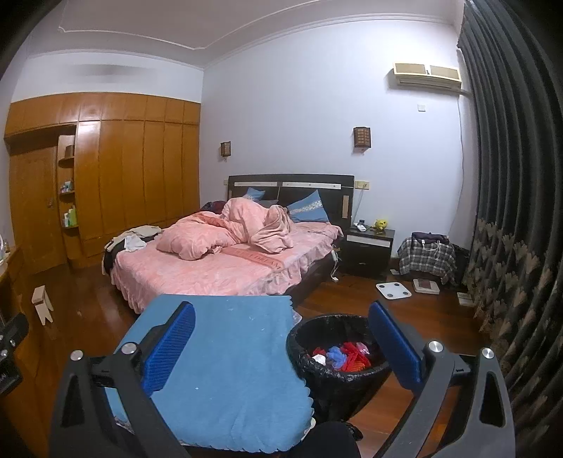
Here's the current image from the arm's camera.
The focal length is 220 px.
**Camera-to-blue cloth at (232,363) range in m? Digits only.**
0.52

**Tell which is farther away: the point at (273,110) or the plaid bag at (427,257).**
point at (273,110)

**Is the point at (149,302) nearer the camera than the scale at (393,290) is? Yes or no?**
Yes

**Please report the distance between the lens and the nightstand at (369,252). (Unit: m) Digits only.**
2.03

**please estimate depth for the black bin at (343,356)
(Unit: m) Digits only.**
0.61

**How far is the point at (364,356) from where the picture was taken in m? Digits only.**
0.59

